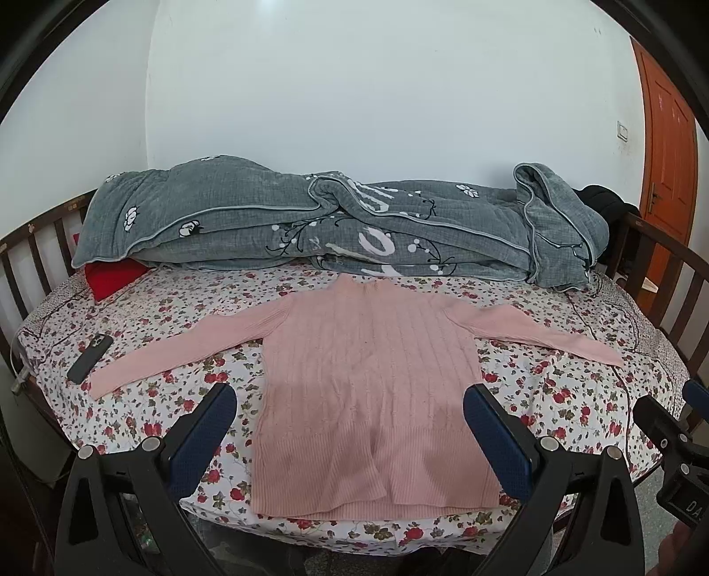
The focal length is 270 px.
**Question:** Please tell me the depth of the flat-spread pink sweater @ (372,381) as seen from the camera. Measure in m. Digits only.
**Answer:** 0.380

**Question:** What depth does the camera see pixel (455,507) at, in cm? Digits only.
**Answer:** 24.4

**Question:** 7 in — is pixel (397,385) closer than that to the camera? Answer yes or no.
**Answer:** No

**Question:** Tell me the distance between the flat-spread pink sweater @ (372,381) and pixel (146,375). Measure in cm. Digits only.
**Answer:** 38.8

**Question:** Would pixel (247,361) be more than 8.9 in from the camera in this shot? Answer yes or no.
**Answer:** Yes

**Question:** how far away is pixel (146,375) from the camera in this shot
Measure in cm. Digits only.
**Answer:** 36.6

